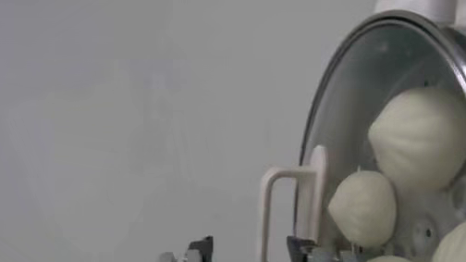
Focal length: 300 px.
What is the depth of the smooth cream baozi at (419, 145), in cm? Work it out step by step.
Actual size ≈ 7.4 cm
Endpoints: (419, 88), (419, 189)
Size in pixels = 189 − 88 = 101 px
Distance = focal length × actual size ÷ size in pixels = 300 × 7.4 ÷ 101 = 22.0 cm
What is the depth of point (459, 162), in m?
0.205
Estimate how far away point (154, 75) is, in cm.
52.2
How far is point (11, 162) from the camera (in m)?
0.527
